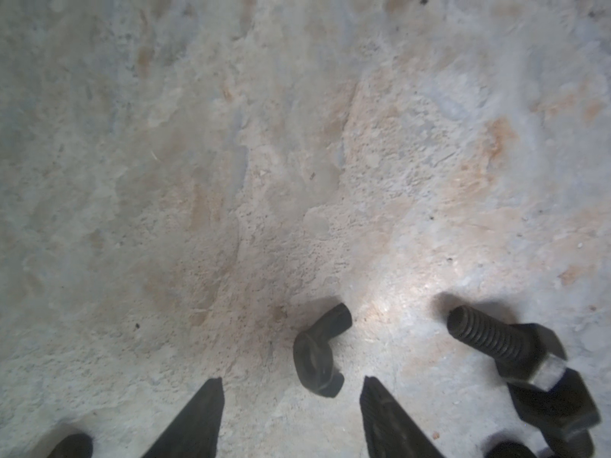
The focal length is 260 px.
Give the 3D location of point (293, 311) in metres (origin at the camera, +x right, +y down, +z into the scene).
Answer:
(-0.005, 0.033, 0.105)

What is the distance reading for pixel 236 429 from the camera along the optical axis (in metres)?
0.113

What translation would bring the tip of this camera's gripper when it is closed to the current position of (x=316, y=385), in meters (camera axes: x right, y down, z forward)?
(0.010, 0.003, 0.009)

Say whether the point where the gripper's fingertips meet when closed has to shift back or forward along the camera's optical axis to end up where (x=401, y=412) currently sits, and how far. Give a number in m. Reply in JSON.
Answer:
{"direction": "back", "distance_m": 0.018}

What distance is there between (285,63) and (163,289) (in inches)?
3.68

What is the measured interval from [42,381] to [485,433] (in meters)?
0.205

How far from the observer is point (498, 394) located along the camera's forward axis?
11.5 cm

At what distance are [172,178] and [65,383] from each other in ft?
0.333

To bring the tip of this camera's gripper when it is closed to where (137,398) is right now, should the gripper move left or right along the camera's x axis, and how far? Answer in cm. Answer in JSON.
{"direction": "left", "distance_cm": 7.1}

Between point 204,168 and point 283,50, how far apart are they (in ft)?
0.155

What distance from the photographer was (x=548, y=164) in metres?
0.100

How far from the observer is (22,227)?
0.314 ft

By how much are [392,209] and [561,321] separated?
8.6 centimetres

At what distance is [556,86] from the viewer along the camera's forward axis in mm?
96

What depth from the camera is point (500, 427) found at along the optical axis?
11.8 cm

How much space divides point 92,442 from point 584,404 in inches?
8.06

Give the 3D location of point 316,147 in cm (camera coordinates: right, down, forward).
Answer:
(0.4, -2.8, 9.6)

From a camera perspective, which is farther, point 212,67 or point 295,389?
point 295,389

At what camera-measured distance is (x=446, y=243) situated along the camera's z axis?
103mm

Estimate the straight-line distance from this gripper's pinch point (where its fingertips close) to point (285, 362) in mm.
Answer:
18

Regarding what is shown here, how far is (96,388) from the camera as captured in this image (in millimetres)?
107

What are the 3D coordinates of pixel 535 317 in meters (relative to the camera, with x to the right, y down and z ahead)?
(0.096, 0.035, 0.110)

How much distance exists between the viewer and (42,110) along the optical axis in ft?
0.295
